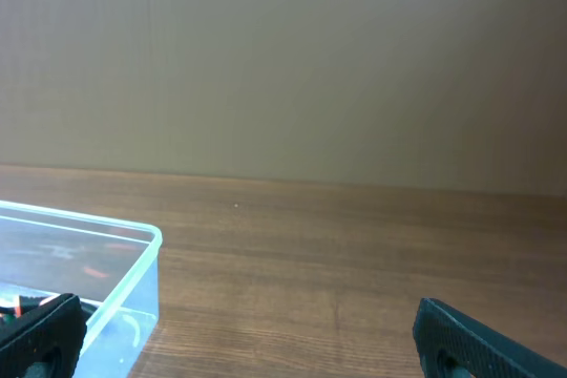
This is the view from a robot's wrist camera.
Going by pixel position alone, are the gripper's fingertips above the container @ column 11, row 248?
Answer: No.
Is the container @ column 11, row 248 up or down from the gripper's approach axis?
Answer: Down.
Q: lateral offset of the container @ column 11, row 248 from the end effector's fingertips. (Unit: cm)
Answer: Left by 24.9 centimeters.
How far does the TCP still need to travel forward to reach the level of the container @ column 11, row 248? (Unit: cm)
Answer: 22.0 centimeters.
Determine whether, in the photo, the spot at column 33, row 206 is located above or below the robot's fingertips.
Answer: Above.
